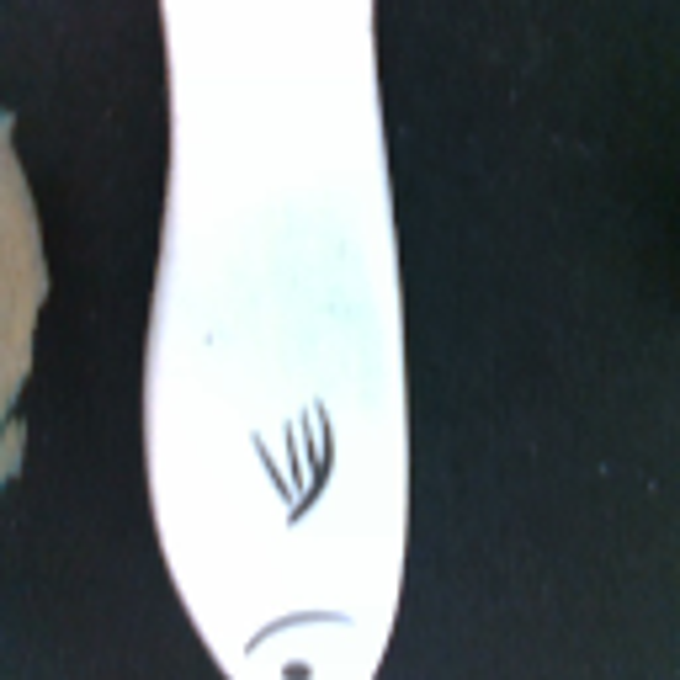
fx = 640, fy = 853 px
What's the range from the camera to the spot at pixel (204, 135)? Round it.
8 centimeters

Has the spot at pixel (422, 92) got more than 19 centimeters of space between it and the camera? (Y/N)
N

Along the viewing direction, how far away is the spot at pixel (560, 560)? Round it.
12 centimeters

